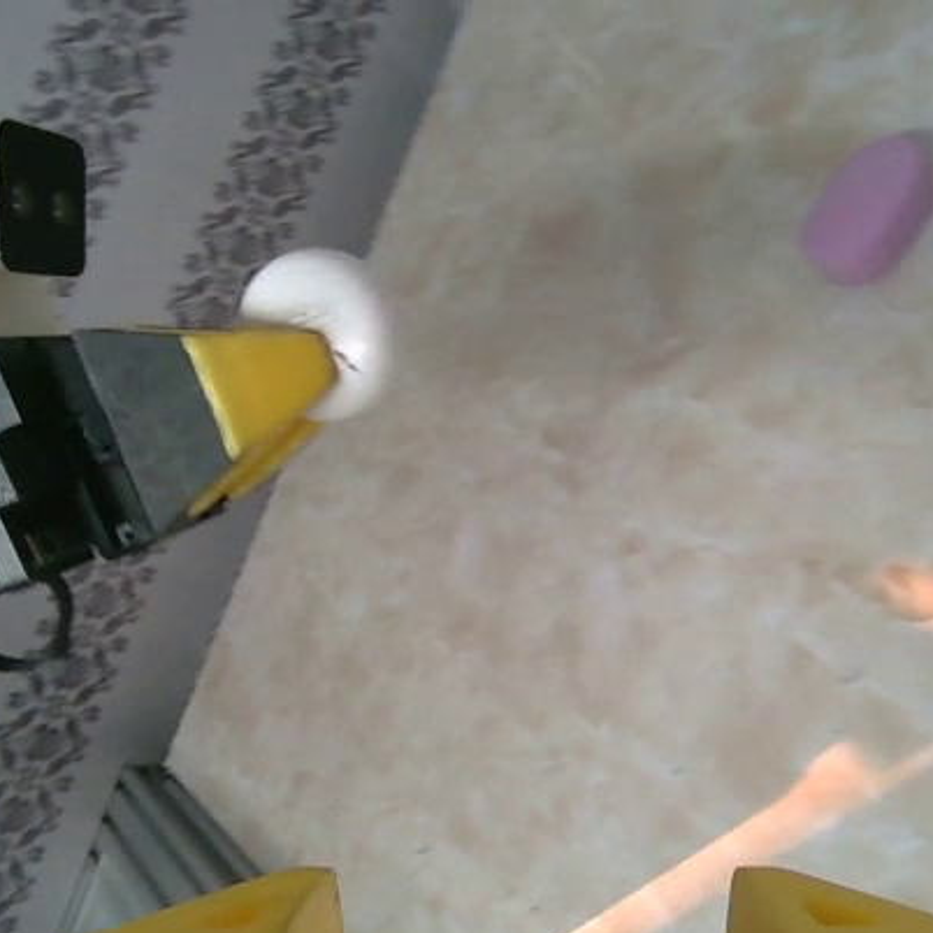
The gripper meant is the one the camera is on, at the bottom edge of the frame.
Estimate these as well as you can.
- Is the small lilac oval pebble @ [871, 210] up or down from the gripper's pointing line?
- Up
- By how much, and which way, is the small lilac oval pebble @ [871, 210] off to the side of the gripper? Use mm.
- Right by 139 millimeters
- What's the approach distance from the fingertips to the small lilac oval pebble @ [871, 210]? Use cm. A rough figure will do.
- ~32 centimeters
